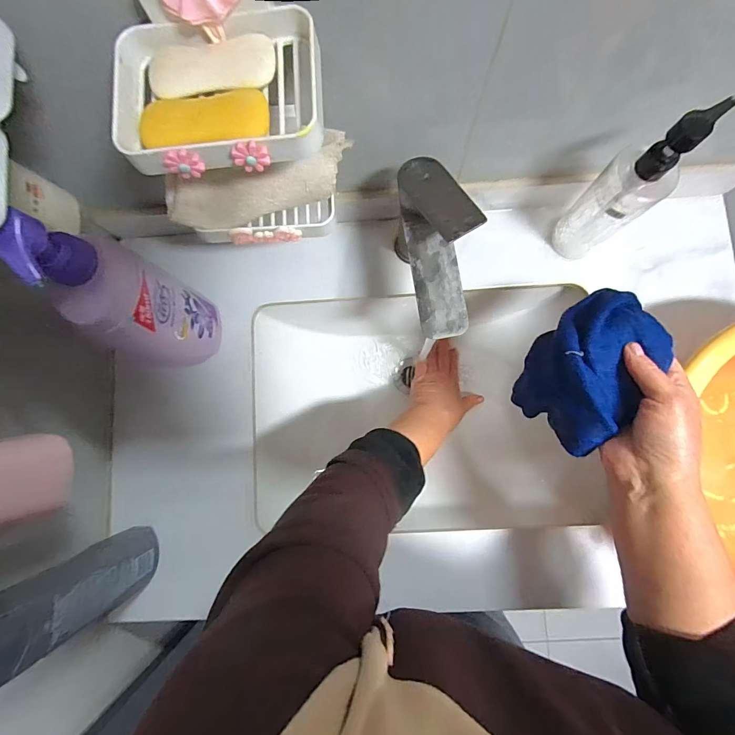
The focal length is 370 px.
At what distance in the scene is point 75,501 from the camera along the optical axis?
425 mm

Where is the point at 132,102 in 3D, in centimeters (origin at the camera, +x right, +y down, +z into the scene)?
(-15.9, -17.8, 25.2)

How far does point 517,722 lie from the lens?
8.33 inches

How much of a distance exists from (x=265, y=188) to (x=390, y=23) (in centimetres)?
22.8

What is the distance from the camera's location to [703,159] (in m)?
1.023

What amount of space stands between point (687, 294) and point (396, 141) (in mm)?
408

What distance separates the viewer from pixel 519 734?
0.203 metres

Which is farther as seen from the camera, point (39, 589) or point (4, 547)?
point (4, 547)

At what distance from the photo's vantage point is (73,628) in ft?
1.104

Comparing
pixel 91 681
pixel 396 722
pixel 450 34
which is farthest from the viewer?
pixel 91 681

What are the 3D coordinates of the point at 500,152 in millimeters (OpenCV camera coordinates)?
(156, -251, 438)

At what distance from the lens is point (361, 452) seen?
1.269ft

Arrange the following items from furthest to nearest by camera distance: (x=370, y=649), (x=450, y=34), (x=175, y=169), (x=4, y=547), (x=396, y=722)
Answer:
(x=450, y=34) > (x=4, y=547) > (x=175, y=169) > (x=370, y=649) > (x=396, y=722)

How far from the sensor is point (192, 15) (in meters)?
0.226

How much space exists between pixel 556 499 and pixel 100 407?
600 mm

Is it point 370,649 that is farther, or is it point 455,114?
point 455,114

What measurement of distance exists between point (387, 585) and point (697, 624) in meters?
0.278

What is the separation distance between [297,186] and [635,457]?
0.353 m

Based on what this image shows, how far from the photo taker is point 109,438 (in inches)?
18.87

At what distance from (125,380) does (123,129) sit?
33.0 cm

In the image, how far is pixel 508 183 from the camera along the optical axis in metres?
0.455

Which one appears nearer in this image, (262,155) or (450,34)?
(262,155)

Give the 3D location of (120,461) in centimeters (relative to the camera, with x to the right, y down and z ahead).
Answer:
(-31.5, 12.1, 47.8)
